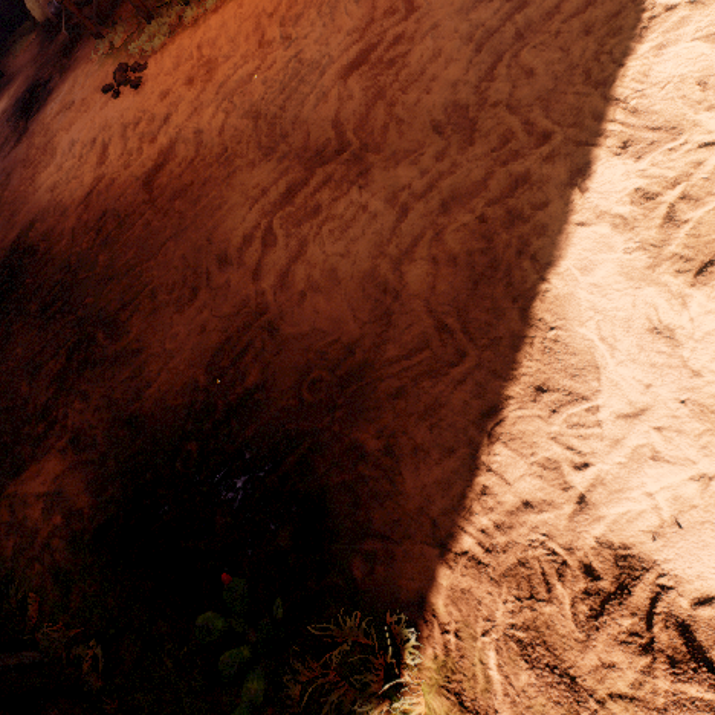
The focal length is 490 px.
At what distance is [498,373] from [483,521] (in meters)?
0.68

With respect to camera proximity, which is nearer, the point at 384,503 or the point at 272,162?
the point at 384,503

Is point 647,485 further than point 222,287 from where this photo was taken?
No

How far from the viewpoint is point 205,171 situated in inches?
171

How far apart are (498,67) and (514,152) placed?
770 mm

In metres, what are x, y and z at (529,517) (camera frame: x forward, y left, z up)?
(2.12, -0.70, -0.66)

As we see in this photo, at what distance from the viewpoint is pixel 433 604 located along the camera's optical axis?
6.95 ft

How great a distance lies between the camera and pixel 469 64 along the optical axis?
338cm

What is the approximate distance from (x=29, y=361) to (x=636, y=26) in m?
5.31

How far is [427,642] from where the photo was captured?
82.2 inches

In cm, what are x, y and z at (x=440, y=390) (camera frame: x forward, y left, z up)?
(247, -40, -16)

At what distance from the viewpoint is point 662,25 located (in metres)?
2.81

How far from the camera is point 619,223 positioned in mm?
2445

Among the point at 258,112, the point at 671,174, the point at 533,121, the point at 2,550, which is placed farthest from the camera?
the point at 258,112

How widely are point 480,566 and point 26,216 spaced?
6.68 meters

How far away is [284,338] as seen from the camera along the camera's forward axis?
3.09 metres

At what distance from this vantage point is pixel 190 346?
345 cm

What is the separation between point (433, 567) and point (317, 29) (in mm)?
4661

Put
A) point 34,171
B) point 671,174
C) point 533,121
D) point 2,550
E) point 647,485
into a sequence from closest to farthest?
point 647,485 < point 671,174 < point 533,121 < point 2,550 < point 34,171

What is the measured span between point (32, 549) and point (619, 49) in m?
4.94

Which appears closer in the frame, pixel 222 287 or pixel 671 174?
pixel 671 174

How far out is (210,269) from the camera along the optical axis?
3.73 meters

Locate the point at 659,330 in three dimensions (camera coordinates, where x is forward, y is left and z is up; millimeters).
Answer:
(2193, -1269, 119)
